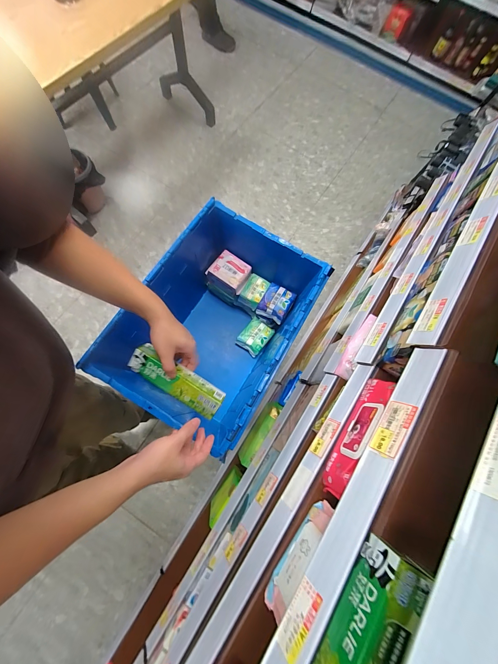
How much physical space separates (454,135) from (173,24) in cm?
184.9

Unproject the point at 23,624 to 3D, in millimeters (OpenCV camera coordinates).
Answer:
(-1017, 1320, 1171)

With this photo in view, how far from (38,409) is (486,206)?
0.808 metres

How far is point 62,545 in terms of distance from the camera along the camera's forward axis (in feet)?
0.998

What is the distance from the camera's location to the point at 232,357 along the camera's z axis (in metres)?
1.025

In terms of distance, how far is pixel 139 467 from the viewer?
1.230 ft

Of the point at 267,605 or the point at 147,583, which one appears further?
the point at 147,583

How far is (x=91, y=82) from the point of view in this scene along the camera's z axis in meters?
1.852

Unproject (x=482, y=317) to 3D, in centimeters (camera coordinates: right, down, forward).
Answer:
(39.1, -2.5, 43.5)

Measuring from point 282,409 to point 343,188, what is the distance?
1.873 meters

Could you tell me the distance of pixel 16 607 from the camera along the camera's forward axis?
117.8cm

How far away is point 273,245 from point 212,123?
211.3 cm

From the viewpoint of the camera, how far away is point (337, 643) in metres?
0.232

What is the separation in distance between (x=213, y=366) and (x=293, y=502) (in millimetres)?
644

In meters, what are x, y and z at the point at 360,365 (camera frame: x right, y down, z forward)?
(0.232, 0.070, 0.540)

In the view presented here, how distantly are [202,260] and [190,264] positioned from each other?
0.151 ft

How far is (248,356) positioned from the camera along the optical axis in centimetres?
101.3

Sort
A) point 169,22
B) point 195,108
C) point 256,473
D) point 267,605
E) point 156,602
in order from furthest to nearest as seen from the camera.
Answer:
point 195,108
point 169,22
point 156,602
point 256,473
point 267,605

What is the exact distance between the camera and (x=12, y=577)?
271 mm

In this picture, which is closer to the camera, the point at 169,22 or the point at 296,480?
the point at 296,480

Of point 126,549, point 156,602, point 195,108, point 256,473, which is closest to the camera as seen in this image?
point 256,473

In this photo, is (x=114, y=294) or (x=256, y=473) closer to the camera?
(x=114, y=294)

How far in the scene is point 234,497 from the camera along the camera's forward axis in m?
0.887
